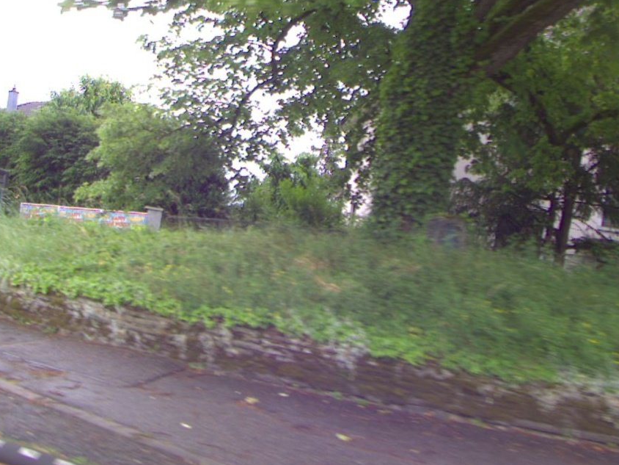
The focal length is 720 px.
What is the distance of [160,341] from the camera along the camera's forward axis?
6.96m

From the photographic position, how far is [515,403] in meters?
6.33

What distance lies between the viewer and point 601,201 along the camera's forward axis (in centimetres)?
1649

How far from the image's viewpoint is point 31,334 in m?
7.46

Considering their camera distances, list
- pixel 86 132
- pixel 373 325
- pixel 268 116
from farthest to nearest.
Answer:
pixel 86 132 > pixel 268 116 > pixel 373 325

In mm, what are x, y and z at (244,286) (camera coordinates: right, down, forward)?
(-662, 522, 7281)

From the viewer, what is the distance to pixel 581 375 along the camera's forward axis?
636 centimetres

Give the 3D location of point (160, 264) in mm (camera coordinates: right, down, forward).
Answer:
(-1742, 354, 8257)

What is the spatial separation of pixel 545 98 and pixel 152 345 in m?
8.61

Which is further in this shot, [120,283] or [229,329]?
[120,283]

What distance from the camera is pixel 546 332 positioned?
660 cm

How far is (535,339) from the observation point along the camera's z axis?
6740 millimetres

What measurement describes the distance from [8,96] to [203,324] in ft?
127

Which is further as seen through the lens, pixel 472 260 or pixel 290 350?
pixel 472 260

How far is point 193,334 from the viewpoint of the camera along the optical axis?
271 inches

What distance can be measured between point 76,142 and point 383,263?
1288 centimetres

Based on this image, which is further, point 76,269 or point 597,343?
point 76,269

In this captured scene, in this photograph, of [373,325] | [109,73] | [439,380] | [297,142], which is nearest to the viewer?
[439,380]

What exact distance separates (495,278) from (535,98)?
20.8 ft

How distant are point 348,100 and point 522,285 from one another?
7650 millimetres

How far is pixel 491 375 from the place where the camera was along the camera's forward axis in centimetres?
639

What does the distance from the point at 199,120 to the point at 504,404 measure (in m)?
7.78

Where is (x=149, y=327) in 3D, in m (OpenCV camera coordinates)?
(-1.58, 0.90, 7.03)
